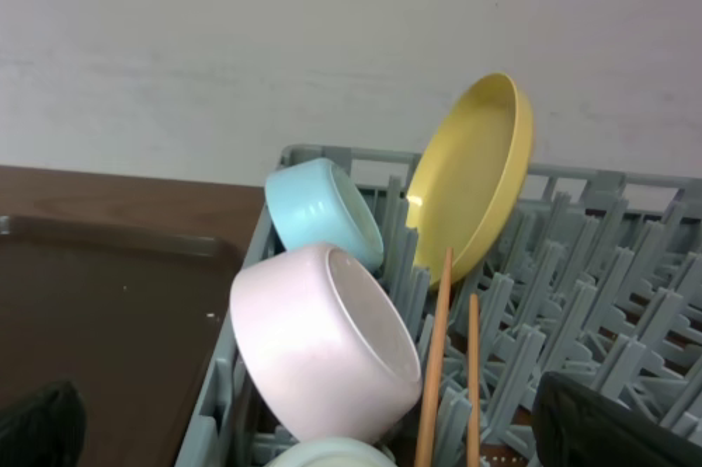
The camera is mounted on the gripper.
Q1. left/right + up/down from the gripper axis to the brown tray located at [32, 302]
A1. Shift 22.4 cm left and 12.5 cm down.

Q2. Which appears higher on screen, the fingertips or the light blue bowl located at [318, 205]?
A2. The light blue bowl located at [318, 205] is higher in the picture.

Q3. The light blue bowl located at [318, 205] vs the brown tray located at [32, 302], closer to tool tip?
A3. Should be the light blue bowl.

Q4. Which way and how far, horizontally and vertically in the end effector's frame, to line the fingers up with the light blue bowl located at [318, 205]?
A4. Move 1.2 cm right and 3.4 cm down.

